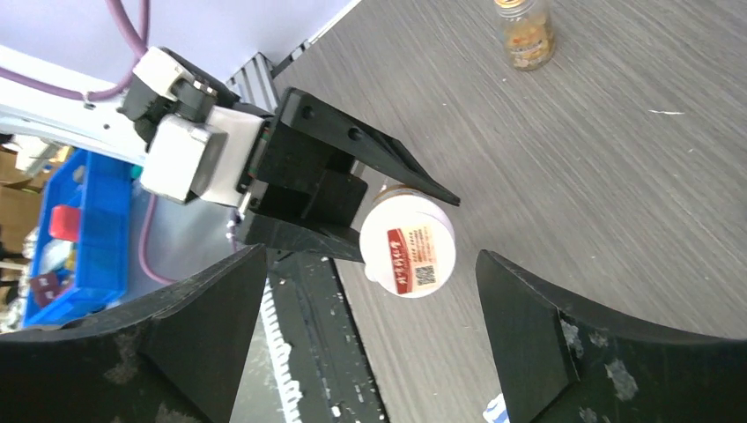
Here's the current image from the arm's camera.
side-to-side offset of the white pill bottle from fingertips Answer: right 1.9 cm
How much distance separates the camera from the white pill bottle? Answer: 18.9 cm
